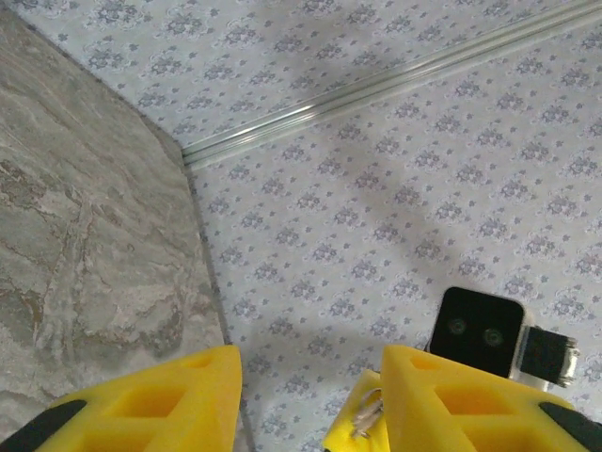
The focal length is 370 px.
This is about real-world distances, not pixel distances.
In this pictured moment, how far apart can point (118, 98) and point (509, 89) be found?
0.750m

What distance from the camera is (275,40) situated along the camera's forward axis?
2.000ft

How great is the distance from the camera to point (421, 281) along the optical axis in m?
0.716

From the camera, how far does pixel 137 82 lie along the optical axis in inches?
23.72

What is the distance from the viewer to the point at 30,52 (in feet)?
1.434

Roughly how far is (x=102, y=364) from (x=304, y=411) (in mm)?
436

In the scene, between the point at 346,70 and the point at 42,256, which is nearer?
the point at 42,256

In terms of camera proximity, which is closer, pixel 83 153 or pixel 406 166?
pixel 83 153

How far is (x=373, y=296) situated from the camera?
0.727 meters

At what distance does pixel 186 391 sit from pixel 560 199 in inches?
32.08

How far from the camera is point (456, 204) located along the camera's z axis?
0.733 metres

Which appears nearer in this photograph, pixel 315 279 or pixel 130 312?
pixel 130 312

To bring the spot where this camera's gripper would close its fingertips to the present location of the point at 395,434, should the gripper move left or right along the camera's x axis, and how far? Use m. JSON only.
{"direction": "right", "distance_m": 0.018}

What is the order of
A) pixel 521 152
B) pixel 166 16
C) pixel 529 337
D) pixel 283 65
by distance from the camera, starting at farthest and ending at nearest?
pixel 521 152, pixel 283 65, pixel 166 16, pixel 529 337

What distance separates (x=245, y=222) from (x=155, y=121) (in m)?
0.270

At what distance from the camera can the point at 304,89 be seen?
2.504 ft

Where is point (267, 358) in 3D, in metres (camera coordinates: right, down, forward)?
(-0.076, 0.264, 0.739)

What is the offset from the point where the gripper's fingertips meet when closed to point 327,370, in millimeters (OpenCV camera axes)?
(42, 243, 620)

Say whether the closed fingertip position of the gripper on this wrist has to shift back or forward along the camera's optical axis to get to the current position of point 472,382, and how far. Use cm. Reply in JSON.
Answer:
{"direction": "back", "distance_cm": 2.2}

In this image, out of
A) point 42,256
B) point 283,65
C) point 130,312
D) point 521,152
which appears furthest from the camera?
point 521,152

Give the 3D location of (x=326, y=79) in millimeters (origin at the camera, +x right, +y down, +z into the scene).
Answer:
(43, -300, 751)

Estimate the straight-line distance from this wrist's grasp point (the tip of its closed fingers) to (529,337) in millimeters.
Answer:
139

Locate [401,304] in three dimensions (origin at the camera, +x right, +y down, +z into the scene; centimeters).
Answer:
(18.5, 15.1, 71.4)

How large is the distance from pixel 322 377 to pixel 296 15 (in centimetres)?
63.8

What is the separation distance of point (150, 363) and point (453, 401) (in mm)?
476

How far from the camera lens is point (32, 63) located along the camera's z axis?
0.435 metres

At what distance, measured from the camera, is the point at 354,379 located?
2.299ft
